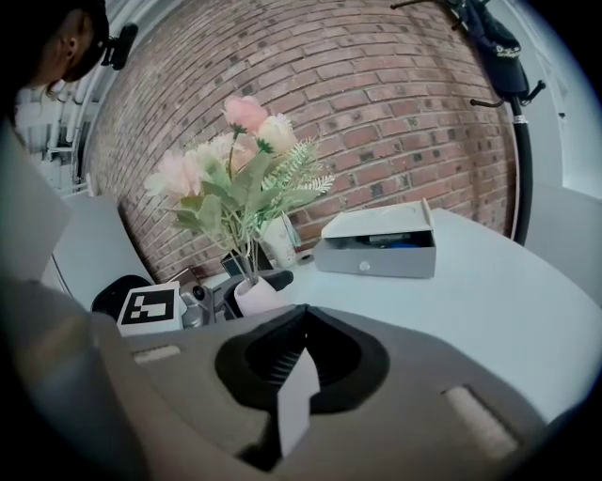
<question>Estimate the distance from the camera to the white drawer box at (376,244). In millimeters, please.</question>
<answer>Roughly 341 millimetres</answer>
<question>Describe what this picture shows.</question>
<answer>A wide-angle gripper camera view shows a white table with a vase of artificial-looking flowers and a partly open box, in front of a brick wall.</answer>
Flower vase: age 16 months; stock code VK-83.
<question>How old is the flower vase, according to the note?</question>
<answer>The flower vase is 16 months old.</answer>
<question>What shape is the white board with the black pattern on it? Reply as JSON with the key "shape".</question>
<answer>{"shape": "square"}</answer>
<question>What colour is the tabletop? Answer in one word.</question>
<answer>White</answer>
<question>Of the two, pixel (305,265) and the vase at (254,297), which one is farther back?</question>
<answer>Pixel (305,265)</answer>
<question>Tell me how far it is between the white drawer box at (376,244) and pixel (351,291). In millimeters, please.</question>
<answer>Roughly 156 millimetres</answer>
